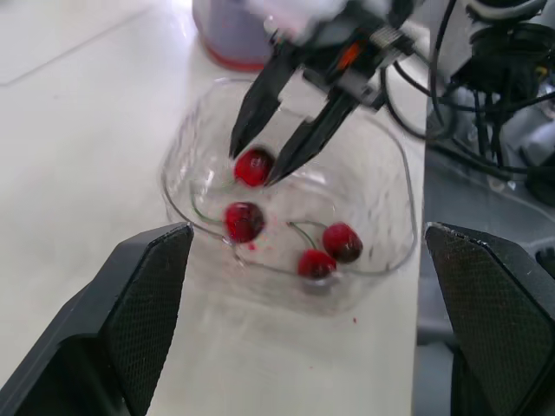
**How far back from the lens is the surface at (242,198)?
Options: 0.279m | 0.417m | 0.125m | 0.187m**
0.279m

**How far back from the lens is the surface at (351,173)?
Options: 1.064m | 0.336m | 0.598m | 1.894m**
0.336m

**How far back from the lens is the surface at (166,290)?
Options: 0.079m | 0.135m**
0.079m

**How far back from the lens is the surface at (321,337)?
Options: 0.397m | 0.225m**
0.225m

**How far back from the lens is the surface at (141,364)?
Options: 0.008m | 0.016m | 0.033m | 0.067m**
0.067m

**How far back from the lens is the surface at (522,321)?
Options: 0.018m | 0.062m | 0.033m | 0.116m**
0.062m

